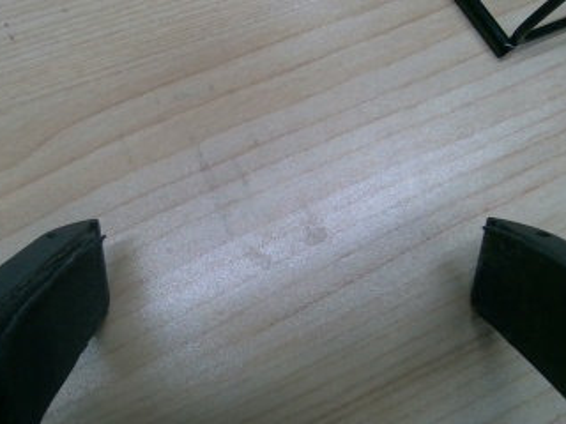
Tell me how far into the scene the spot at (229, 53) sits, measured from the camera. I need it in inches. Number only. 5
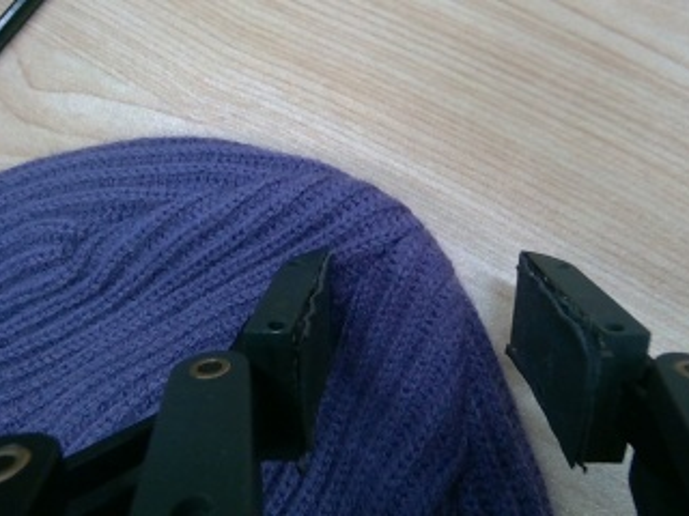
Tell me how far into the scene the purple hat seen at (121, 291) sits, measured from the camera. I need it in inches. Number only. 4
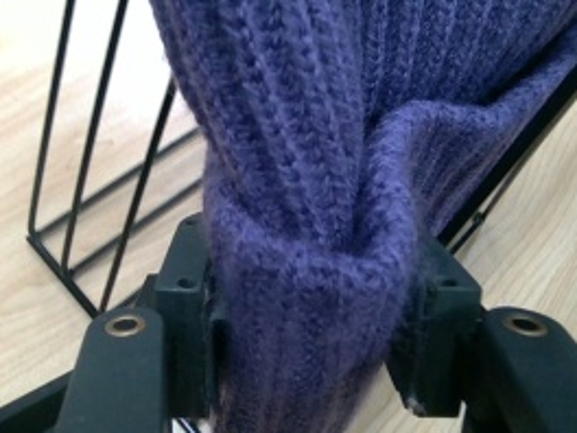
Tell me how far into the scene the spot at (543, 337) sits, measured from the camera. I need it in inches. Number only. 3
